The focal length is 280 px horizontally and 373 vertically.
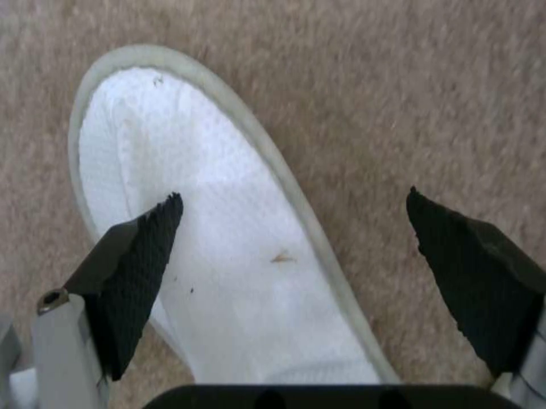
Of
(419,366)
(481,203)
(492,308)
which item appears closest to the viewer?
(492,308)

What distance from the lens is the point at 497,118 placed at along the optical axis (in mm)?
121

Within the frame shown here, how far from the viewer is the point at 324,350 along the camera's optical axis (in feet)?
0.506

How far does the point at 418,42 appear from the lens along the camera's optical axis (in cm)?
11.9

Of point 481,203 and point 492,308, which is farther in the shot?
point 481,203

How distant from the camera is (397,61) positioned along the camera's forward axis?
0.399 ft

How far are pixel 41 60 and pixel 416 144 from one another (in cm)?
19.9

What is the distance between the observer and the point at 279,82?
132 millimetres

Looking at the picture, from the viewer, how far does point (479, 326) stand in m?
0.086

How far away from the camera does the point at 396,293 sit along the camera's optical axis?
14.8cm

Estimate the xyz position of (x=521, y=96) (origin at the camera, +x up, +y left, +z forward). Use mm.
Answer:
(35, -105, 117)

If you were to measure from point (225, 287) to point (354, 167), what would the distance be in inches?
3.28

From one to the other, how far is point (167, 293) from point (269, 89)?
98 mm

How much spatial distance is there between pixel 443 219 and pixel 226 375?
0.426 ft

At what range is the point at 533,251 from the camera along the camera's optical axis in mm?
131

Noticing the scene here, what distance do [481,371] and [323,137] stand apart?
0.127 meters

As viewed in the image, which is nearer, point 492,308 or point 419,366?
point 492,308

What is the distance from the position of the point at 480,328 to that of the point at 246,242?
101mm

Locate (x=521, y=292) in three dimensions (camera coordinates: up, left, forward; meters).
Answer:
(-0.017, -0.065, 0.072)

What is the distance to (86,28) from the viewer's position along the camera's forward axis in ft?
0.468

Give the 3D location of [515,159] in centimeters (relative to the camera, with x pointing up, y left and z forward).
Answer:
(1.5, -10.8, 12.3)

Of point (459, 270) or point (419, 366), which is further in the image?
point (419, 366)

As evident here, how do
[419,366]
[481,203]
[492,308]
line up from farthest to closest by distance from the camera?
[419,366], [481,203], [492,308]
